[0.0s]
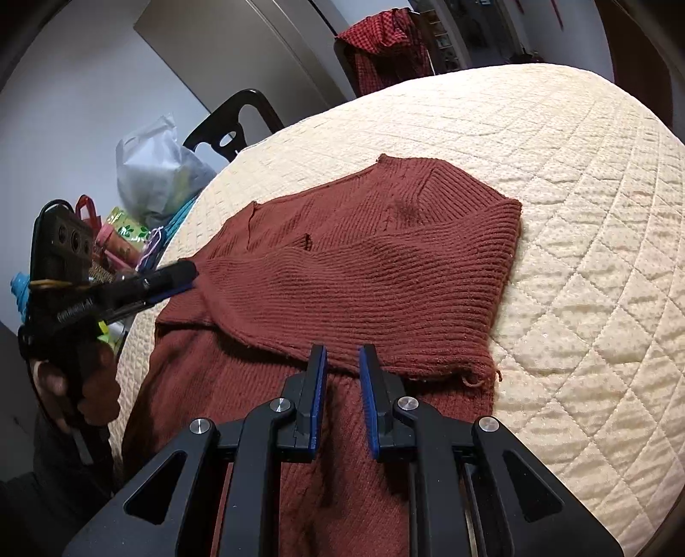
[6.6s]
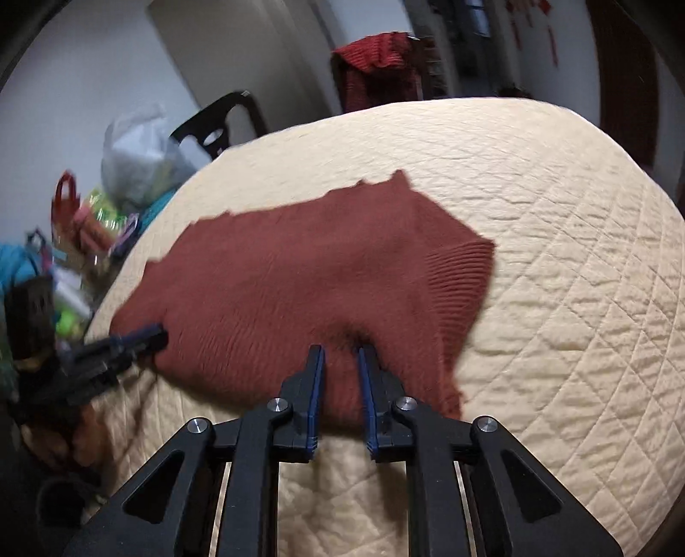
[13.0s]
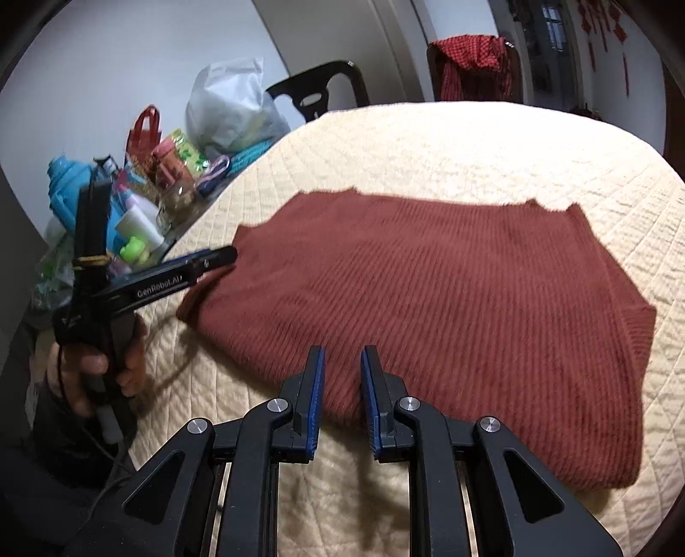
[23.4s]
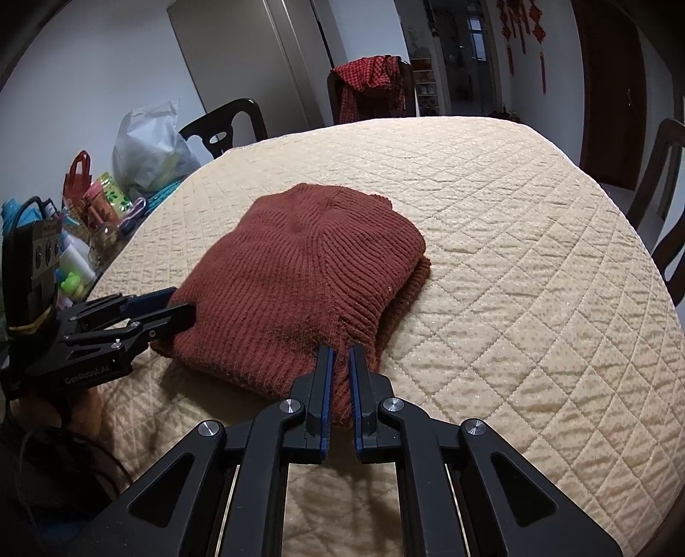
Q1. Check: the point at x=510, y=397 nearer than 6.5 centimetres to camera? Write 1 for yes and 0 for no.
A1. 0

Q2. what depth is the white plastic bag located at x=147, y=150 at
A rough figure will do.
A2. 64 centimetres

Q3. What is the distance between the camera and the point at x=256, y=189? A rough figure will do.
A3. 40 centimetres

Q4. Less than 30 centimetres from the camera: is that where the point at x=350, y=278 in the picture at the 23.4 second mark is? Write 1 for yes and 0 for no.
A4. 1

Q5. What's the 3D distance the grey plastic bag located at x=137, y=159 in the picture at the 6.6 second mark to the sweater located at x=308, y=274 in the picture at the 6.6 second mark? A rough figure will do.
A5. 85 centimetres

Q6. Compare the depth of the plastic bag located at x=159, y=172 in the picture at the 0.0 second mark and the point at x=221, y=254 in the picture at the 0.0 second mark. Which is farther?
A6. The plastic bag located at x=159, y=172 in the picture at the 0.0 second mark

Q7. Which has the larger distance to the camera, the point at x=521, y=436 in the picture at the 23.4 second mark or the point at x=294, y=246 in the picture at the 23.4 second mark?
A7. The point at x=294, y=246 in the picture at the 23.4 second mark

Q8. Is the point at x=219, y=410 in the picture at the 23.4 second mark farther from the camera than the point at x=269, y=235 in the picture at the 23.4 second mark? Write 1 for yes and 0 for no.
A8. 0

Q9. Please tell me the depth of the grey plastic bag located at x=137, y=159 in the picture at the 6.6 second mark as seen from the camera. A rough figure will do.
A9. 57 centimetres

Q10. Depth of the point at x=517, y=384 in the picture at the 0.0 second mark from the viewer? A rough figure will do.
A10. 8 centimetres

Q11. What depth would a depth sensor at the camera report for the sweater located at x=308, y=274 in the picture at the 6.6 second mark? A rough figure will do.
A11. 15 centimetres

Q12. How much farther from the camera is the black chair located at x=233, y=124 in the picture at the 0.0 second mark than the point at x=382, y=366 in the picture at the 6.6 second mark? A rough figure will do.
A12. 58 centimetres

